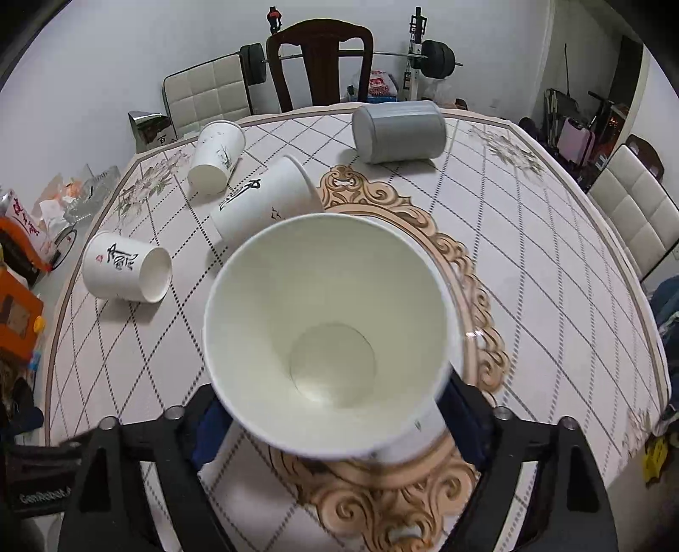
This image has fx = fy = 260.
Estimate the extra distance from the camera to the point at (406, 190) compared with the point at (337, 482). Measure in meters. Roughly is fine. Format: JSON
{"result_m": 0.14}
What distance is the point at (459, 333) from the camera at, in meters? Roughly is fine. Format: JSON
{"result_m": 0.19}
Say how far the red ribbed paper cup located at (329, 335) is from the point at (337, 482). Measure in meters. Roughly is fine. Format: JSON
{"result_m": 0.10}
What's the spatial distance between the point at (406, 190) and the point at (482, 365), in meters? Roughly is fine. Format: JSON
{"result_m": 0.20}
